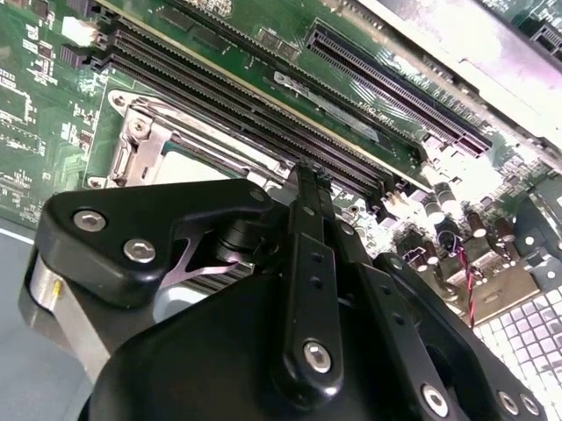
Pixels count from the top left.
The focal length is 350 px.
the depth at the spot at pixel (491, 298)?
a. 184 millimeters
b. 750 millimeters
c. 371 millimeters
Answer:
a
How far away from the viewer does the spot at pixel (495, 117) sit?
a. 74 millimeters
b. 35 millimeters
Answer:
a
Figure out whether the spot at pixel (447, 369) or the spot at pixel (385, 241) is nearer the camera.
a. the spot at pixel (385, 241)
b. the spot at pixel (447, 369)
Answer:
b
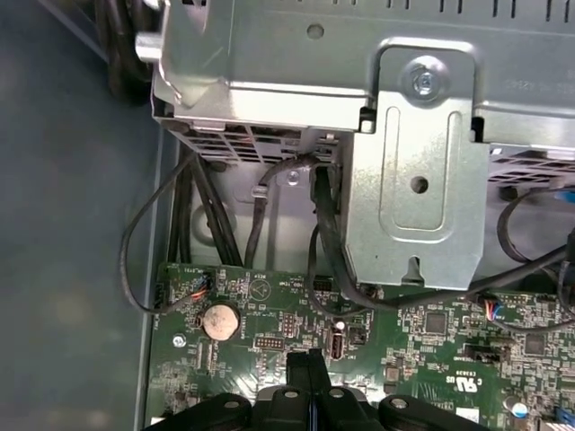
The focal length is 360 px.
the depth at the spot at pixel (535, 391)?
a. 202 millimeters
b. 1365 millimeters
c. 382 millimeters
d. 722 millimeters
Answer:
a
How far away from the viewer does the spot at pixel (278, 68) sit?
a. 126 millimeters
b. 275 millimeters
Answer:
a
Figure out whether the spot at pixel (513, 101) or the spot at pixel (181, 272) is nearer the camera.
a. the spot at pixel (181, 272)
b. the spot at pixel (513, 101)
Answer:
b
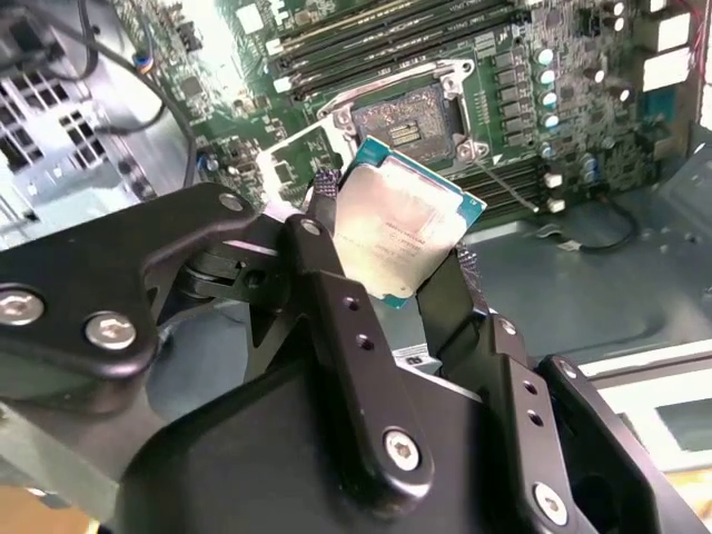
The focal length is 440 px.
the depth at the spot at pixel (77, 81)?
a. 296 millimeters
b. 599 millimeters
Answer:
a
How far away from the viewer does the spot at pixel (585, 270) sit?
a. 476 millimeters
b. 834 millimeters
c. 271 millimeters
Answer:
c
Figure out whether the spot at pixel (385, 176) or the spot at pixel (109, 20) is nearer the camera.
a. the spot at pixel (109, 20)
b. the spot at pixel (385, 176)
Answer:
b
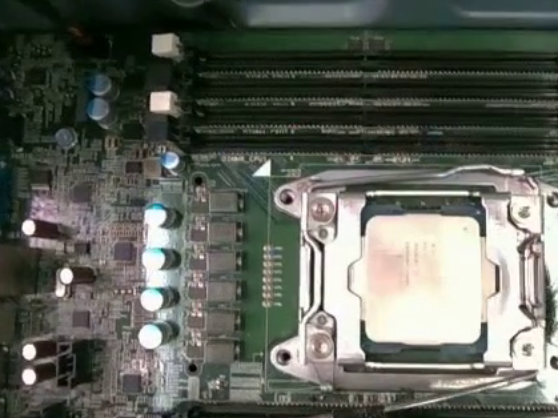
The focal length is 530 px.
the depth at the spot at pixel (245, 416)?
a. 179 millimeters
b. 114 millimeters
c. 72 millimeters
d. 46 millimeters
Answer:
a
How far away from the viewer does the spot at pixel (534, 416) sit?
a. 94 millimeters
b. 53 millimeters
c. 30 millimeters
d. 168 millimeters
Answer:
d
